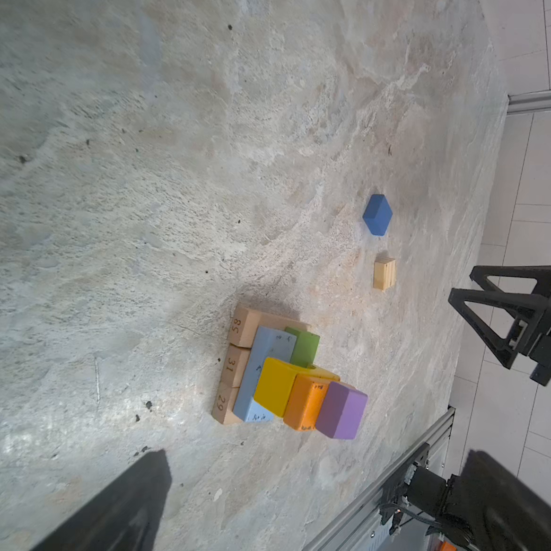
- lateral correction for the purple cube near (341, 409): right
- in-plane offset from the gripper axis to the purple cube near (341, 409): right: 0.7 inches and down: 2.5 inches
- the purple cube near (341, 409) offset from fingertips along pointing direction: 3.2 inches
